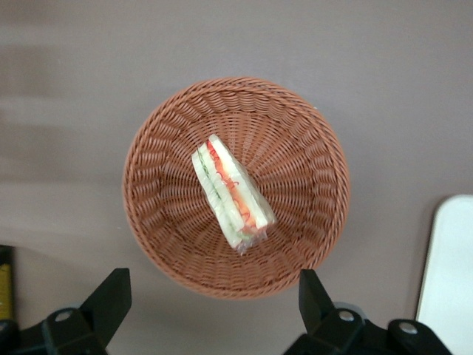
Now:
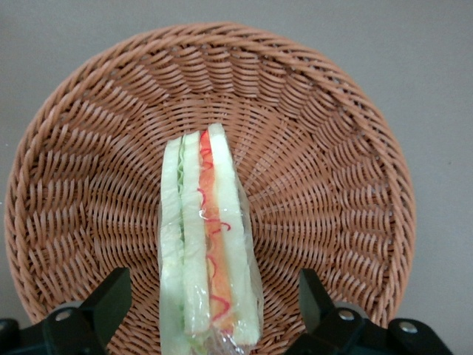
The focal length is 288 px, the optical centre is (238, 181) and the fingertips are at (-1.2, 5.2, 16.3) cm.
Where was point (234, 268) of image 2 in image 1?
[245, 198]
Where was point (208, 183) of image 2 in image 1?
[220, 167]
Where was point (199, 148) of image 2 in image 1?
[209, 151]
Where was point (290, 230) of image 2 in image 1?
[277, 173]
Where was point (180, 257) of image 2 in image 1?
[221, 204]
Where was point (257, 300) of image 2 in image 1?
[264, 209]
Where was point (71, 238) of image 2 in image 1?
[159, 213]
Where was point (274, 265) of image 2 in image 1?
[278, 196]
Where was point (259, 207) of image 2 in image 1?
[255, 168]
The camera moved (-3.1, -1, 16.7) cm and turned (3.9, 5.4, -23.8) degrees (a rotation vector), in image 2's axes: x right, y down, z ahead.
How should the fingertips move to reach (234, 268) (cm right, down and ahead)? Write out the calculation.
In image 1: (245, 198)
Lens distortion: small
Corrected for the turn = (245, 198) rotated by (-3.9, -5.4, 23.8) degrees = (207, 213)
Parallax in y = 213 - 268 = -55 px
Pixels from centre = 213 - 181 = 32 px
Depth = (focal length * move down - pixels from centre * move ahead) / parallax = (288 * (-1) - 32 * 16.7) / (-55) = (-288 - 534.4) / (-55) = -822.4 / (-55) = 15.0 cm
Right of the camera = (x - centre x) * depth / focal length = (234 - 238) * 15.0 / 288 = -0.2 cm
Down from the camera = (y - centre y) * depth / focal length = (268 - 181) * 15.0 / 288 = 4.5 cm
Offset = (right, down, depth) - fingertips = (-0.2, 4.5, 15.0) - (-1.2, 5.2, 16.3) = (1.0, -0.7, -1.3) cm
If I closed now, would that point be between the fingertips? yes
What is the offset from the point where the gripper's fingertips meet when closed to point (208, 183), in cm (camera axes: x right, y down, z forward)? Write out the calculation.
In image 1: (220, 167)
Lens distortion: small
Corrected for the turn = (220, 167) rotated by (-3.9, -5.4, 23.8) degrees = (197, 174)
Parallax in x = 197 - 208 = -11 px
Pixels from centre = 197 - 238 = -41 px
Depth = (focal length * move right - pixels from centre * move ahead) / parallax = (288 * (-3.1) - (-41) * 16.7) / (-11) = (-892.8 - (-684.7)) / (-11) = -208.1 / (-11) = 18.9 cm
Right of the camera = (x - centre x) * depth / focal length = (208 - 238) * 18.9 / 288 = -2.0 cm
Down from the camera = (y - centre y) * depth / focal length = (183 - 181) * 18.9 / 288 = 0.1 cm
Offset = (right, down, depth) - fingertips = (-2.0, 0.1, 18.9) - (-1.2, 5.2, 16.3) = (-0.8, -5.1, 2.6) cm
If I closed now, would that point be between the fingertips? no
